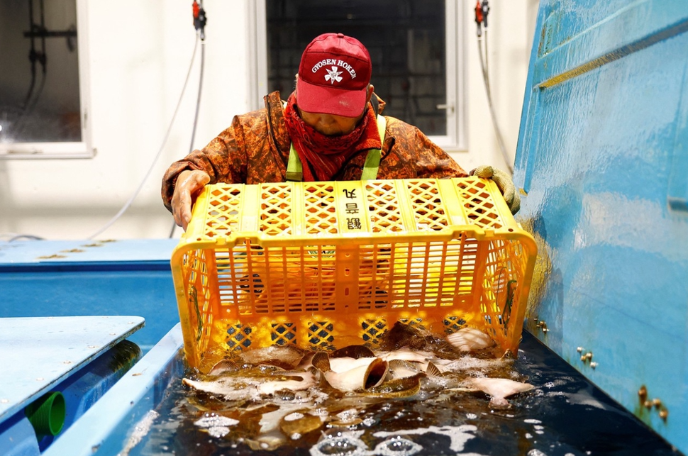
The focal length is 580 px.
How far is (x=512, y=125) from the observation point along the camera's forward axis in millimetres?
4457

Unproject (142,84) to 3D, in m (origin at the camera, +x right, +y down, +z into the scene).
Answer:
(-1.54, -1.10, 4.38)

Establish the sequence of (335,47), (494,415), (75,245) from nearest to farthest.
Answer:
1. (494,415)
2. (335,47)
3. (75,245)

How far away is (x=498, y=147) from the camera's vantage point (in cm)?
448

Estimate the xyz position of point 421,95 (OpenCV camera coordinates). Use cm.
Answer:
(66, -113, 490)

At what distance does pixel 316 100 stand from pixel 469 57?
287cm

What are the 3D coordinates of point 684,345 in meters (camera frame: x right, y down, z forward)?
(0.53, 0.18, 0.90)

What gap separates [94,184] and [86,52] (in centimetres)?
101

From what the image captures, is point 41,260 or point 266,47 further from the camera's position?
point 266,47

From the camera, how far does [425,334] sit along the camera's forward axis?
178cm

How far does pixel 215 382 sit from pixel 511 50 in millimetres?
3795

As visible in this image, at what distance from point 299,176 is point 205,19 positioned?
8.54ft

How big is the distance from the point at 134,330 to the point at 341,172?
91 centimetres

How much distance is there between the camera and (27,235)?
14.0 ft

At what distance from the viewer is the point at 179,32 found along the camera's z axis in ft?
14.3

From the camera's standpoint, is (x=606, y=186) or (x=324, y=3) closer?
(x=606, y=186)

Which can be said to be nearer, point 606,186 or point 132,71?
point 606,186

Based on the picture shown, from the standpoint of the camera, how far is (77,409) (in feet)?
5.24

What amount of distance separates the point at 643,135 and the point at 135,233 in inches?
161

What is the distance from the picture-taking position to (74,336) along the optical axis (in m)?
1.76

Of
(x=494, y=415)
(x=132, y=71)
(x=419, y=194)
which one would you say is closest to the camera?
(x=494, y=415)

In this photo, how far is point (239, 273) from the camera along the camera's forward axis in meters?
1.69

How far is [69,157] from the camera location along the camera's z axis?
445 cm
